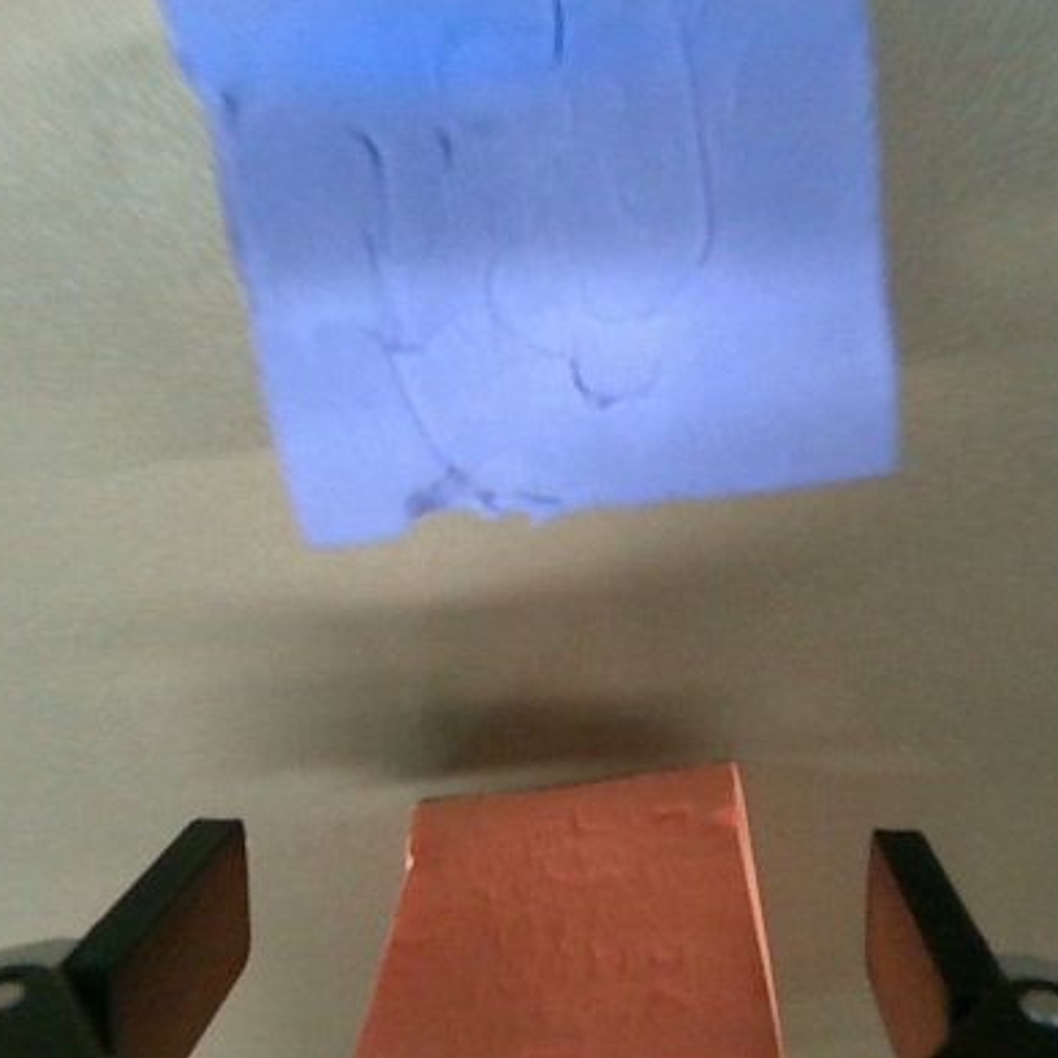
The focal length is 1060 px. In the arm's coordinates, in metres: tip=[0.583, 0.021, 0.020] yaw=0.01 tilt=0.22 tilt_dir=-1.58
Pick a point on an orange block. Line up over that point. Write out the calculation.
Orange block: pixel (577, 942)
Where the gripper would land: (559, 888)
Gap right in the picture ≈ 0.003 m
Gap up in the picture ≈ -0.001 m
Picture right, in the arm's axes = (cos(yaw), sin(yaw)) = (cos(0.01), sin(0.01)) = (1.000, 0.010)
Picture up, in the arm's axes = (-sin(yaw), cos(yaw)) = (-0.010, 1.000)
Move = gap right · picture right + gap up · picture up = 0.003 · (1.000, 0.010) + (-0.001) · (-0.010, 1.000) = (0.003, -0.001) m
Goal = tip + move = (0.583, 0.021) + (0.003, -0.001) = (0.586, 0.020) m
Distance to move = √(0.003² + (-0.001)²) = 0.003 m
Lined up before the move (within 0.02 m)? 0.003 < 0.02, so yes
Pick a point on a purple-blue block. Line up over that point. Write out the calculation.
Purple-blue block: pixel (553, 205)
Where the gripper would land: (559, 888)
Gap right in the picture ≈ 0.006 m
Gap up in the picture ≈ 0.105 m
Picture right, in the arm's axes = (cos(yaw), sin(yaw)) = (cos(0.01), sin(0.01)) = (1.000, 0.010)
Picture up, in the arm's axes = (-sin(yaw), cos(yaw)) = (-0.010, 1.000)
Move = gap right · picture right + gap up · picture up = 0.006 · (1.000, 0.010) + 0.105 · (-0.010, 1.000) = (0.005, 0.105) m
Goal = tip + move = (0.583, 0.021) + (0.005, 0.105) = (0.588, 0.126) m
Distance to move = √(0.005² + 0.105²) = 0.105 m
Lined up before the move (within 0.02 m)? 0.105 ≥ 0.02, so no
